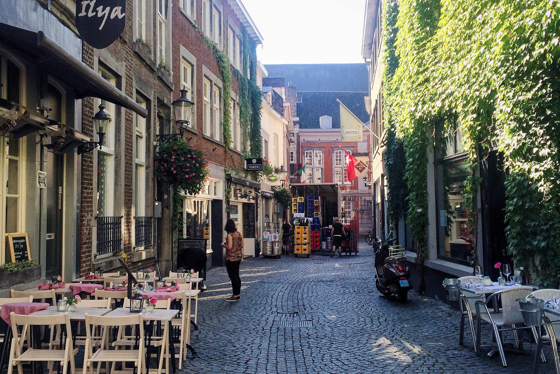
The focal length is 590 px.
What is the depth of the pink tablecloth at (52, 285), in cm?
705.5
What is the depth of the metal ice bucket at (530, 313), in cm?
541.8
